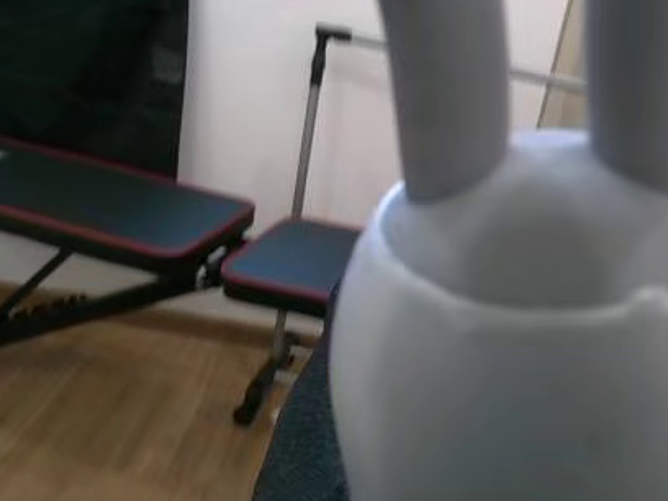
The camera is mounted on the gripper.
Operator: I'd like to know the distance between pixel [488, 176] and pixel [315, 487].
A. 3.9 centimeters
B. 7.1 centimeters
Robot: A
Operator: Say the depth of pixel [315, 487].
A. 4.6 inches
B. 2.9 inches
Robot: B
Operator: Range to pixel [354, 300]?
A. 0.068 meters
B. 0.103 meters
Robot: A
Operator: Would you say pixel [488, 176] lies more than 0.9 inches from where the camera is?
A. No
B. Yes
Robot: B
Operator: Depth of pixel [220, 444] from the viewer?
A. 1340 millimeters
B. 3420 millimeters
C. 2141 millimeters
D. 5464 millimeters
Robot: A
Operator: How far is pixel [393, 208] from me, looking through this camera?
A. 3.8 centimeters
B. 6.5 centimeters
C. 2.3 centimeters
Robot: B
